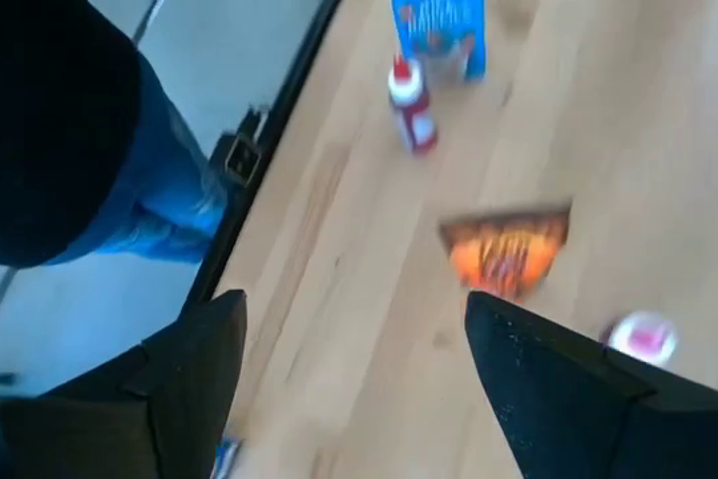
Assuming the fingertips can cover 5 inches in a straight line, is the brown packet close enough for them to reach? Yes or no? No
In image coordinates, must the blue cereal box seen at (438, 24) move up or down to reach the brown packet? Down
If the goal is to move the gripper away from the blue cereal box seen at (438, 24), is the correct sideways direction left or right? Left
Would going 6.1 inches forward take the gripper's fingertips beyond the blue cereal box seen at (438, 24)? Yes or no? No
